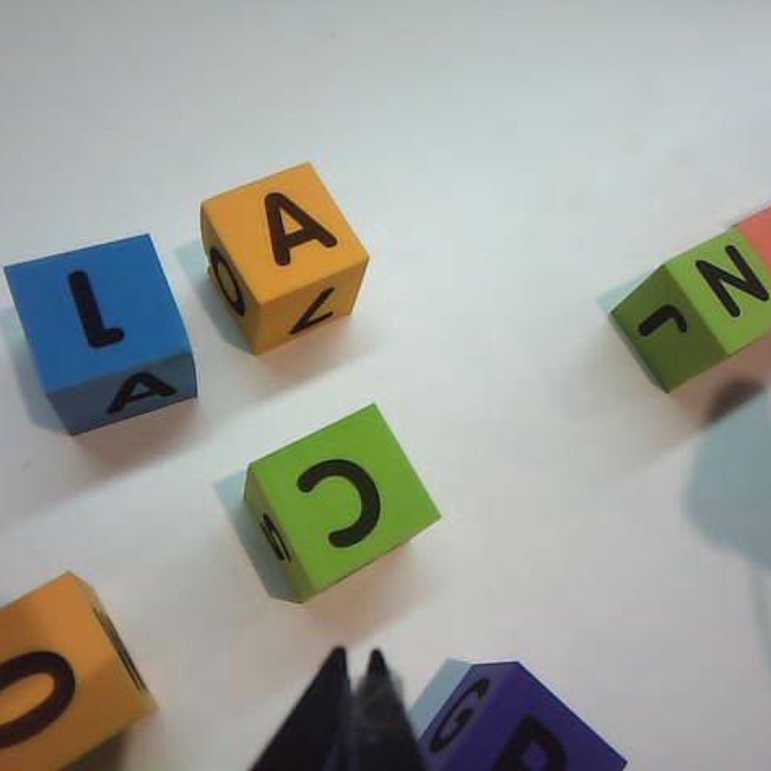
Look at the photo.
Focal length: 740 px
Compared with the fingertips, the yellow-orange cube at x=288, y=259 sits off to the side by 0.047 meters to the left.
The axial distance from the jaws to the green block at x=335, y=498 is 0.142 meters.
To center on the green block at x=335, y=498, the arm must translate left.
To bring the tool in line with the blue block at x=96, y=308, nudge it left.
With respect to the fingers, the green cube at x=714, y=298 is located on the right.
